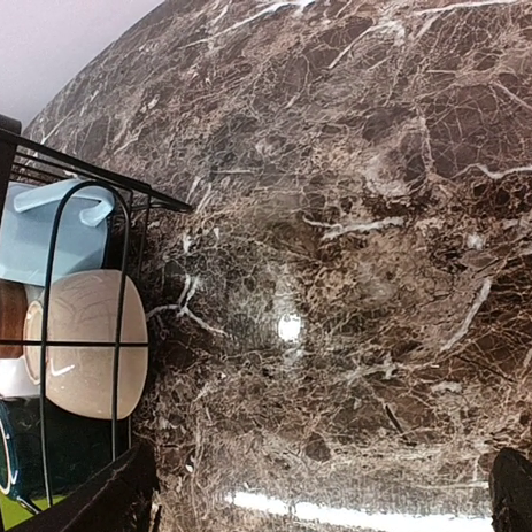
If the dark-teal mug at [78, 441] were moved across to the opposite side of the gripper, which way would it go in the image, left or right?
A) right
B) left
Answer: A
To set a sponge in the opposite half of the image from the part of the beige bowl at [84, 299], should the robot put it in the right or left half?
A) right
B) left
Answer: A
To slide the beige bowl at [84, 299] to the nearest side edge of the photo, which way should it move, left or right?
A) left
B) right
Answer: A
